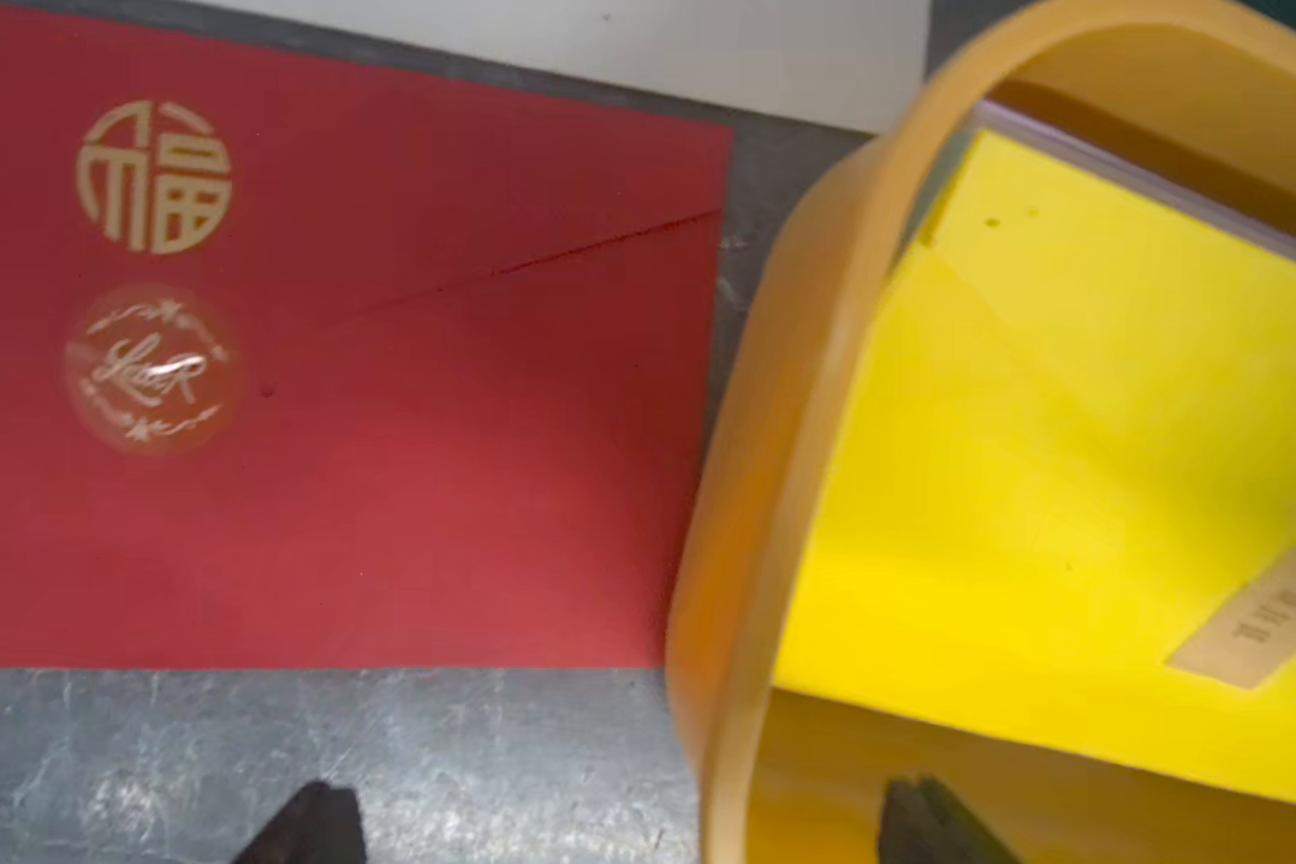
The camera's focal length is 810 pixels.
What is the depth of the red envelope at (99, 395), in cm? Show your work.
Physical size ≈ 11.0 cm
Edges: (99, 667), (100, 22)
Size in the image = √((100 − 99)² + (667 − 22)²) = 645 px
Distance from the camera = focal length × physical size / size in the image = 810 × 11.0 / 645 = 13.8 cm
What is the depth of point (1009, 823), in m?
0.193
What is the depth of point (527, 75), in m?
0.161
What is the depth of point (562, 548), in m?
0.169
